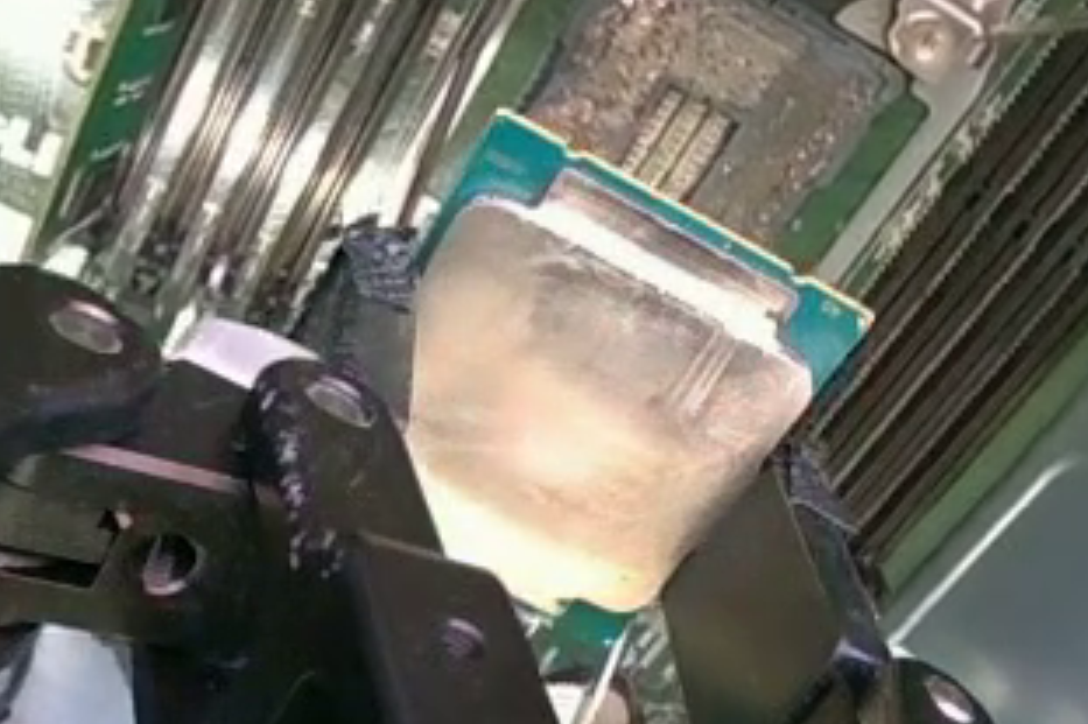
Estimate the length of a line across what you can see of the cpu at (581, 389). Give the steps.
Physical size ≈ 4.1 cm
Edges: (415, 294), (743, 481)
Size in pixels = √((743 - 415)² + (481 - 294)²) = 378 px
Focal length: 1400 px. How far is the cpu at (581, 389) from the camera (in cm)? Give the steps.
Depth = focal length × physical size / size in pixels = 1400 × 4.1 / 378 = 15.2 cm
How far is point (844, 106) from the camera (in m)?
0.220
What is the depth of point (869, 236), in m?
0.234
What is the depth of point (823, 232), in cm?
23.4
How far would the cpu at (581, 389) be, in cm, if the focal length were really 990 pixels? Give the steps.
Depth = focal length × physical size / size in pixels = 990 × 4.1 / 378 = 10.7 cm
